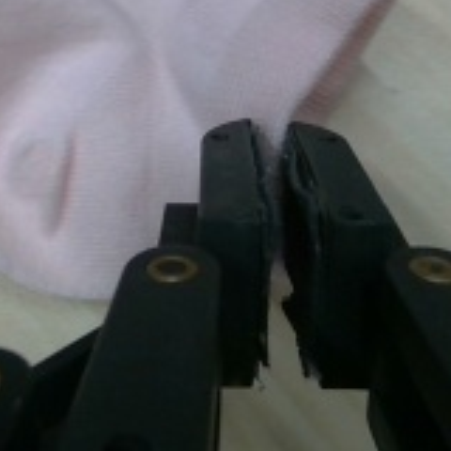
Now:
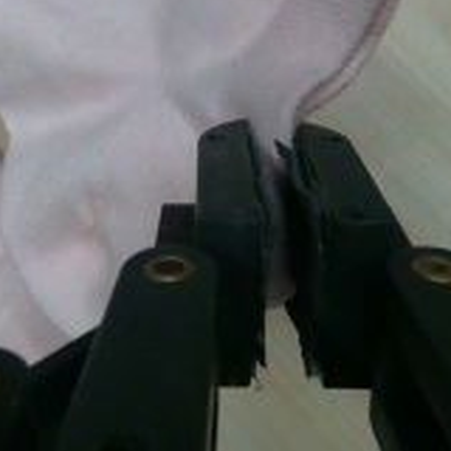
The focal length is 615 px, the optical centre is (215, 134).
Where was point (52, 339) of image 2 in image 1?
[272, 68]
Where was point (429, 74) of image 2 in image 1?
out of view
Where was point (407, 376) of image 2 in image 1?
on the gripper
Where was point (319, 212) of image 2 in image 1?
on the gripper
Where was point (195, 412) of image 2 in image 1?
on the gripper
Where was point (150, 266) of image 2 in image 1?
on the gripper
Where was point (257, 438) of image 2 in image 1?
out of view
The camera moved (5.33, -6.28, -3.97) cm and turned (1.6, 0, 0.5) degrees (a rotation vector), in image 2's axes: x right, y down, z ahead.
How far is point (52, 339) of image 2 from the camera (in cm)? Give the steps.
In image 1: (272, 68)
Lens distortion: small
With the camera's turn undone = (272, 68) rotated by (-1.6, 0, -0.5) degrees = (271, 85)
Parallax in y = 85 - 339 = -254 px
Pixels from centre = 85 - 134 = -49 px
Depth = (focal length * move down - pixels from centre * move ahead) / parallax = (615 * (-6.28) - (-49) * (-3.97)) / (-254) = (-3862.2 - 194.53) / (-254) = -4056.73 / (-254) = 16.0 cm
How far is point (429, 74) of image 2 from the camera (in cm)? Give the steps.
In image 1: out of view, so can't triangulate
Depth by eye ≈ 18.3 cm
